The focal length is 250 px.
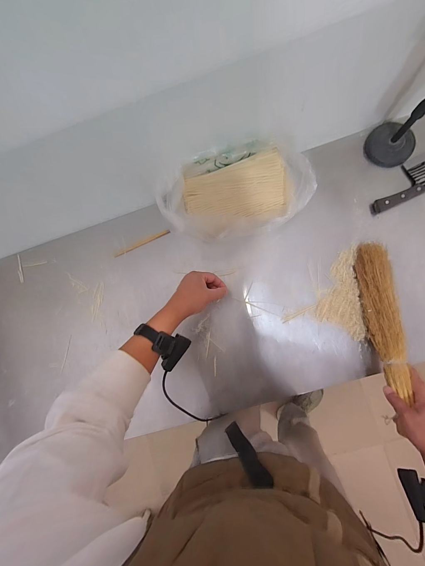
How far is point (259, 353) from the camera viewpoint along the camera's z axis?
644 mm

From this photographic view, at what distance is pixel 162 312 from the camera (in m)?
0.46

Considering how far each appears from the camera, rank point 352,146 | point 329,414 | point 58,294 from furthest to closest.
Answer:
point 329,414, point 58,294, point 352,146

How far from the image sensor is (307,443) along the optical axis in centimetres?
74.8

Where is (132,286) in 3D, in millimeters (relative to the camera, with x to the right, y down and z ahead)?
(-223, 11, 697)

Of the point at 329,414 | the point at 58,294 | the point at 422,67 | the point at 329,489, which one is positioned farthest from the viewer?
the point at 329,414

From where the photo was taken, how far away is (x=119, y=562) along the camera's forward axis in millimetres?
167

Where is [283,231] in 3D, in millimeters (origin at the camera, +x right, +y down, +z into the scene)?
(184, -133, 643)

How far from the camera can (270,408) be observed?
1393 mm

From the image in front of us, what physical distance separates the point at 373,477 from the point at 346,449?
0.440 ft

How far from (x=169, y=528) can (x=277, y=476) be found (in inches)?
10.89

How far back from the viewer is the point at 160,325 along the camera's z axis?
44.4cm

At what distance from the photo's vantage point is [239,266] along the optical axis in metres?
0.67

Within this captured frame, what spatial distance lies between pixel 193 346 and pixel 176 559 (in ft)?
1.63

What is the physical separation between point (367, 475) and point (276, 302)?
44.16 inches

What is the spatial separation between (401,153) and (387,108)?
0.11 metres

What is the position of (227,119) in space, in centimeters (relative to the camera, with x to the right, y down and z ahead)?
(3.9, -43.4, 66.3)

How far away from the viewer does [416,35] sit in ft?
1.35

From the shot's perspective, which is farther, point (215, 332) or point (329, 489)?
point (215, 332)

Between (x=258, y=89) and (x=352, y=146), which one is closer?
(x=258, y=89)

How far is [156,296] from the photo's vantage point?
684 mm

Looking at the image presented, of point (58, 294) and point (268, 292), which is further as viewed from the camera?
point (58, 294)

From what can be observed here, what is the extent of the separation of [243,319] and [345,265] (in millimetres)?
291
